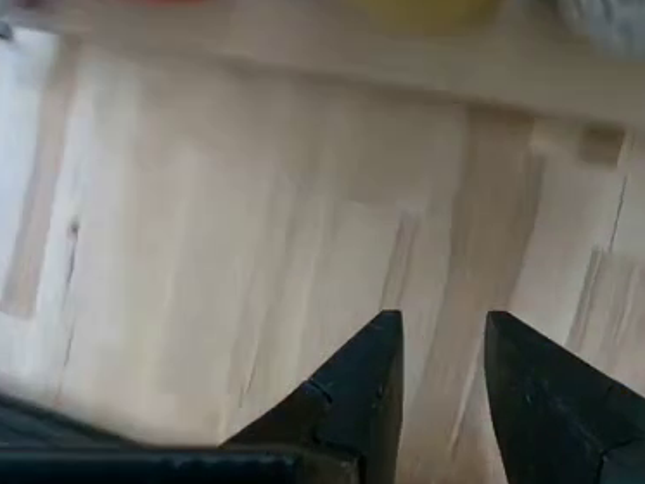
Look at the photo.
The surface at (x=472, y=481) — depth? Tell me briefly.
Estimated at 29.3cm.
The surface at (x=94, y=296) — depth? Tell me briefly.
Estimated at 35.8cm.
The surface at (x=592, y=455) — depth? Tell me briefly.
Estimated at 5.7cm.
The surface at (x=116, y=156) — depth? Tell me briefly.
Estimated at 34.8cm.
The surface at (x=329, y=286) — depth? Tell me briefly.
Estimated at 31.2cm.
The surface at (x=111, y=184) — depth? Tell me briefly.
Estimated at 35.0cm.
